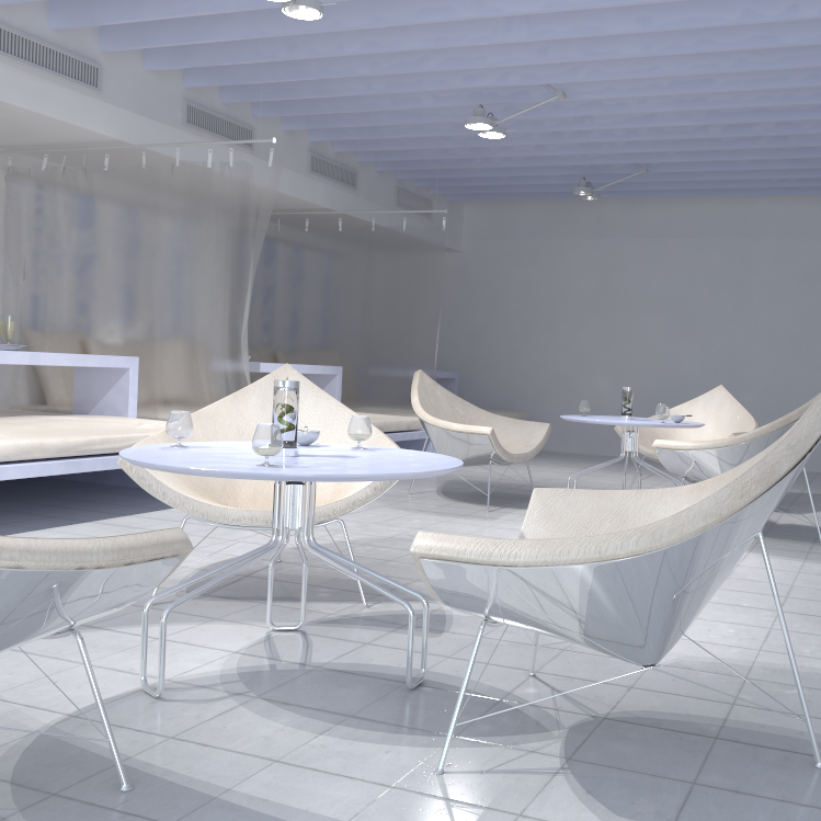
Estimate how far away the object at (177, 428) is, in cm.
248.6
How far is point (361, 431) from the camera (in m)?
2.668
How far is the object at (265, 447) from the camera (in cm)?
214.2
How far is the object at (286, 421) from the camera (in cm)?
240.5
